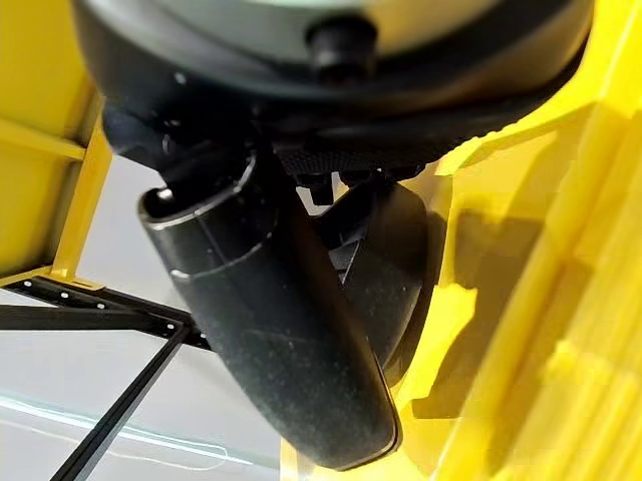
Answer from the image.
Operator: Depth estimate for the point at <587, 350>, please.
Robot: 3.2 inches, roughly.
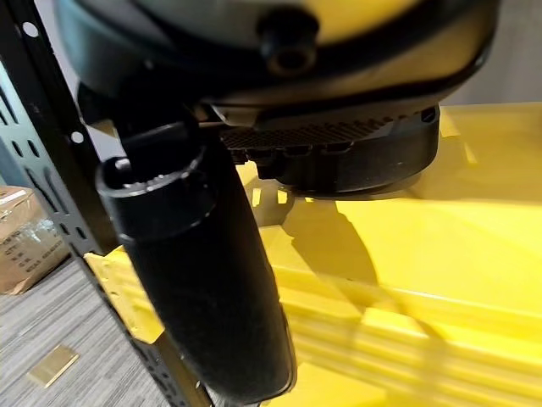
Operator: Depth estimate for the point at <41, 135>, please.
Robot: 7.0 inches, roughly.
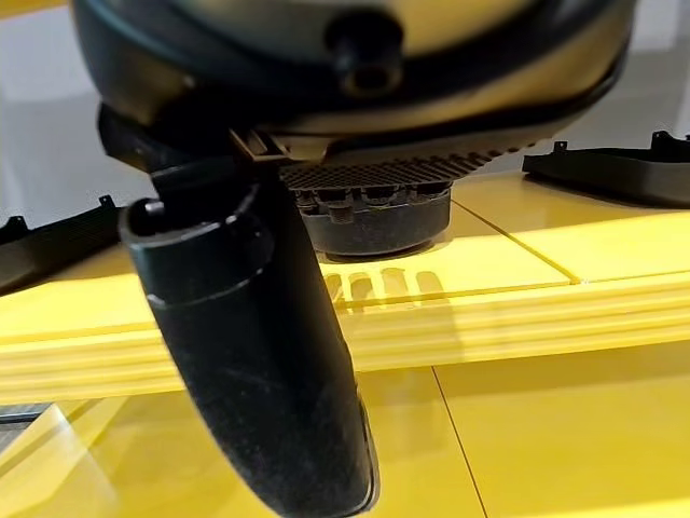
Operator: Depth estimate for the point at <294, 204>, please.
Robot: 2.7 inches, roughly.
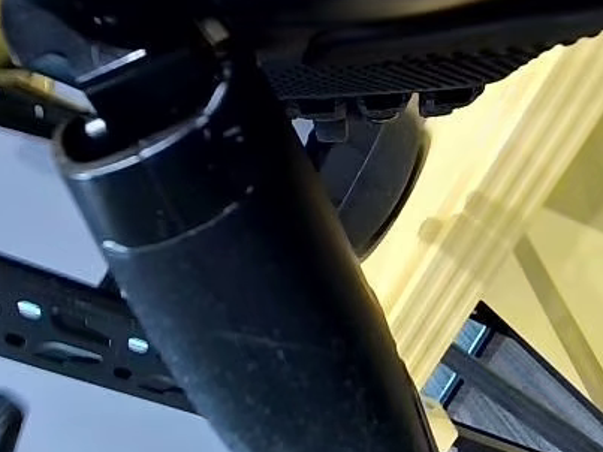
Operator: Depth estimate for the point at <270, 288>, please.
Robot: 2.7 inches, roughly.
